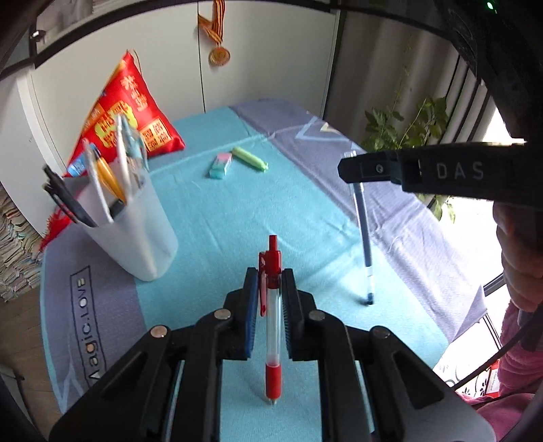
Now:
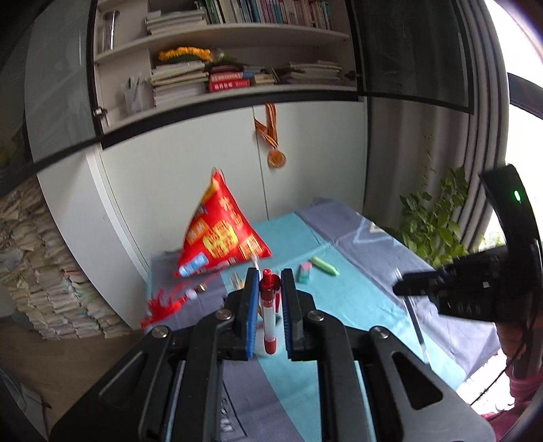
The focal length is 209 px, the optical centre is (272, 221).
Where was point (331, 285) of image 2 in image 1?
[254, 181]
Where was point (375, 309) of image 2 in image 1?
[317, 222]
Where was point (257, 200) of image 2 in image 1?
[194, 101]
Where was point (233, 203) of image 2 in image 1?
[141, 83]
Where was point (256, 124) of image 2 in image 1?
[199, 20]
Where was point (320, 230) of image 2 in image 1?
[255, 122]
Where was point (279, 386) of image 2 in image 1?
hidden
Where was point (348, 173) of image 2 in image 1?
[307, 83]
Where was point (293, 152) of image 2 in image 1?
[241, 50]
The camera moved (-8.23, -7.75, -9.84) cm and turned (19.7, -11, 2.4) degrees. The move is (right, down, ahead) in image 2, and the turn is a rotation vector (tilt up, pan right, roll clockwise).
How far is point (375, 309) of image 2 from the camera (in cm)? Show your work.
Same point in image 1: (317, 222)
Lens distortion: too large to triangulate
Estimated depth ≈ 30.8 cm
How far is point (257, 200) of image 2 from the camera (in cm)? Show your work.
Same point in image 1: (194, 101)
Lens distortion: too large to triangulate
Estimated depth ≈ 76.9 cm
